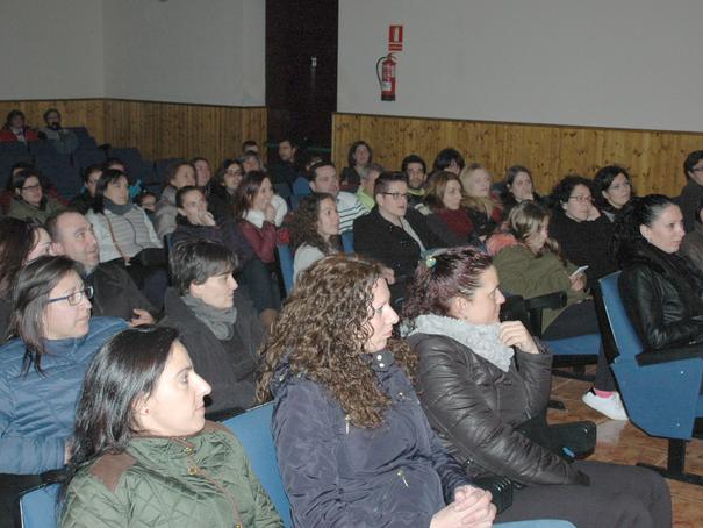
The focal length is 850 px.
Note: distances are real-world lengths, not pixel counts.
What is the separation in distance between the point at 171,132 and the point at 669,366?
1174cm

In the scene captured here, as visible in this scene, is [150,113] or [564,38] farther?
[150,113]

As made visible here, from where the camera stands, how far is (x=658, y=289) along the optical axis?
3.70 metres

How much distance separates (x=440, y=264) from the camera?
8.85 ft

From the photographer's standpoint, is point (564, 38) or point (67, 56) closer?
point (564, 38)

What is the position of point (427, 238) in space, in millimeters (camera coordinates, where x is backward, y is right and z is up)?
(-5842, 522, 173)

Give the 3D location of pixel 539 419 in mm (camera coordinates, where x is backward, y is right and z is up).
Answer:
(-2678, 596, -491)

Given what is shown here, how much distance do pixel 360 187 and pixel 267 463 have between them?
520cm

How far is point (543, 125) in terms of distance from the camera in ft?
32.1

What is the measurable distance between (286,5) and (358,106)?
247 cm

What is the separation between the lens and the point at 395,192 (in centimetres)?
539

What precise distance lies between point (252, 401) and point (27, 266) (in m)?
0.90

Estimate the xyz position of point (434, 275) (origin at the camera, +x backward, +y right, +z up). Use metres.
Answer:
(-2.70, 0.26, -0.04)

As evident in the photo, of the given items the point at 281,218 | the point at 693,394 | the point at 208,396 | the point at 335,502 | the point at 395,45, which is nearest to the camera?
the point at 335,502

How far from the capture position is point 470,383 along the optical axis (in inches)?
98.8

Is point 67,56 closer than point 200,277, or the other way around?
point 200,277

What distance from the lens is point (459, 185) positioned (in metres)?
6.19

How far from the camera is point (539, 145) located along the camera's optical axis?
9.81 m

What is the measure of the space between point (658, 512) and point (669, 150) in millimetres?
6980

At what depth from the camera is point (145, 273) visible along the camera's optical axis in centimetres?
520

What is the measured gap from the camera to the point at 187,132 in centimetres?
1381

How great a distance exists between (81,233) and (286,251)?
1369 mm

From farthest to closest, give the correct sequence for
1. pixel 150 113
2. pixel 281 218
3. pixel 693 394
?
pixel 150 113
pixel 281 218
pixel 693 394
